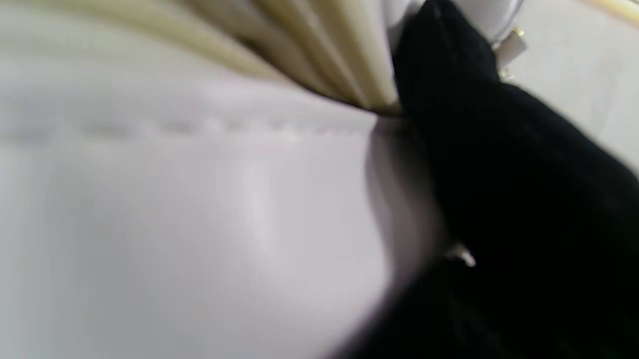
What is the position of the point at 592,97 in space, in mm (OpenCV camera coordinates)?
(563, -166, 551)

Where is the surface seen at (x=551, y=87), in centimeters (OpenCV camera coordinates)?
(47.5, -18.6, 55.0)

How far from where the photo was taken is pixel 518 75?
1.813 ft

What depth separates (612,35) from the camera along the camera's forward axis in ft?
2.113

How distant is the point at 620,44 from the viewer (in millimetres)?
635

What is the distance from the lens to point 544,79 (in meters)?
0.557

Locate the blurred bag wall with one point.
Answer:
[189,214]

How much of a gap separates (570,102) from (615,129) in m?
0.098

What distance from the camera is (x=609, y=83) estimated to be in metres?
0.573

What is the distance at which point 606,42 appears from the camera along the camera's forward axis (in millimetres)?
630

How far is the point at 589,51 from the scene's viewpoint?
609mm

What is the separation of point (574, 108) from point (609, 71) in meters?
0.180

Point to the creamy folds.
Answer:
(319, 55)

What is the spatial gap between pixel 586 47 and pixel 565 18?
0.311 feet

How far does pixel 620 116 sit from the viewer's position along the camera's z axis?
0.541 metres
